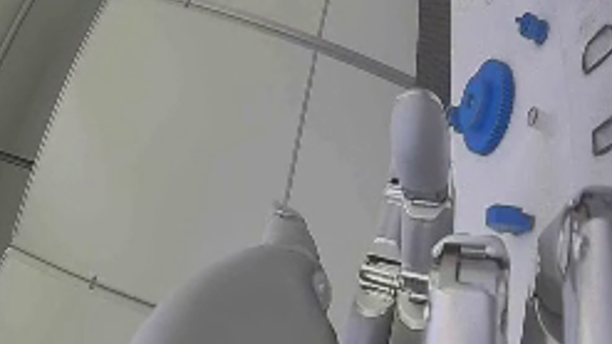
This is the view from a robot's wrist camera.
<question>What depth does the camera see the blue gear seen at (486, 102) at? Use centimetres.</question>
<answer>Maybe 18.7 cm.</answer>
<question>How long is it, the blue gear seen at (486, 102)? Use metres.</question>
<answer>close to 0.045 m</answer>
